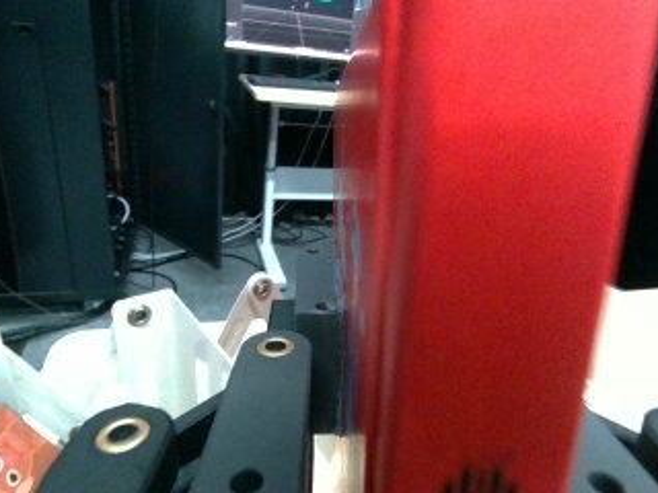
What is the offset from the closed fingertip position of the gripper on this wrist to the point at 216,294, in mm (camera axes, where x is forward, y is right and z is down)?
(1526, -421, 171)

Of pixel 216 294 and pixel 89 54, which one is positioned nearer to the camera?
pixel 89 54

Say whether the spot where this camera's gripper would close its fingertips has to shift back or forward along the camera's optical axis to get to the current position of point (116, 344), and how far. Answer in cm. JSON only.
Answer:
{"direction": "forward", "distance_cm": 5.9}

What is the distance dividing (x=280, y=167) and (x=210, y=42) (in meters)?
0.67

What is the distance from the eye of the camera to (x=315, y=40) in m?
1.84

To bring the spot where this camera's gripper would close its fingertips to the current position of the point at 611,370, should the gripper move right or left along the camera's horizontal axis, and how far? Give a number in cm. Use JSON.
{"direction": "right", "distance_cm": 26.8}

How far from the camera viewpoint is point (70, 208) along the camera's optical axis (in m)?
1.26

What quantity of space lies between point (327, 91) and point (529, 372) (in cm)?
179.8

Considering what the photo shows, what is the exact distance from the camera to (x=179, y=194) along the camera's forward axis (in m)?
1.69

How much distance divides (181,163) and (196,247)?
12.75 inches

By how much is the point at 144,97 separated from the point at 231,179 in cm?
57.9

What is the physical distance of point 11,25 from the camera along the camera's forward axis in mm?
1056

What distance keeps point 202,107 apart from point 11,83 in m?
0.56

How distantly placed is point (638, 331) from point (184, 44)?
4.968ft

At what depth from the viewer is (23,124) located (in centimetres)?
113.4

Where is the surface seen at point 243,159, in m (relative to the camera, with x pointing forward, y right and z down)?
(2.111, -0.405, -0.414)

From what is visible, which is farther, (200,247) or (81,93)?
(200,247)

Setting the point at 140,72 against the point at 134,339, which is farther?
the point at 140,72

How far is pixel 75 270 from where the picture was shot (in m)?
1.32

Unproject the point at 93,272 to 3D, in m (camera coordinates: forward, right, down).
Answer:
(1.350, -0.720, 0.079)

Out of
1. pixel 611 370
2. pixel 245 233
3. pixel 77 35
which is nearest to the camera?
pixel 611 370

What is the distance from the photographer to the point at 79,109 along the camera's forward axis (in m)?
1.18

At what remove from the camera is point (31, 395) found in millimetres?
165

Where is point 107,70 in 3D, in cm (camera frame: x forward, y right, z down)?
(163.5, -82.0, -65.2)

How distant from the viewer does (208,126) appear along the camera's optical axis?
151.6 cm

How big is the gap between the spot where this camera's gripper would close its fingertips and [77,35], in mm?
1329

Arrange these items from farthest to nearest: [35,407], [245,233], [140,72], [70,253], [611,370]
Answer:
[245,233] > [140,72] > [70,253] > [611,370] > [35,407]
